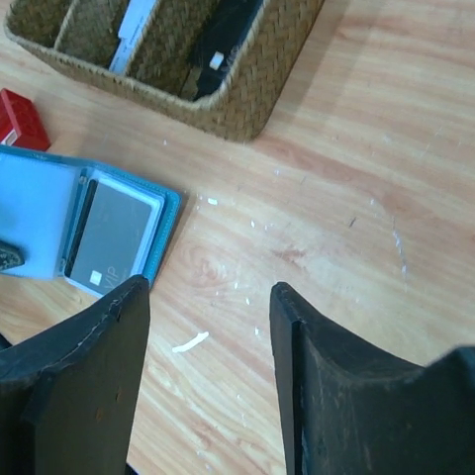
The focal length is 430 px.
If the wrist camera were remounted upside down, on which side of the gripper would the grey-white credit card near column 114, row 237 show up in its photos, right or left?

right

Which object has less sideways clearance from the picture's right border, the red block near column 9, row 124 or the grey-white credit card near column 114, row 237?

the grey-white credit card

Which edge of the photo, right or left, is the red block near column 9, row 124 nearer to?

left

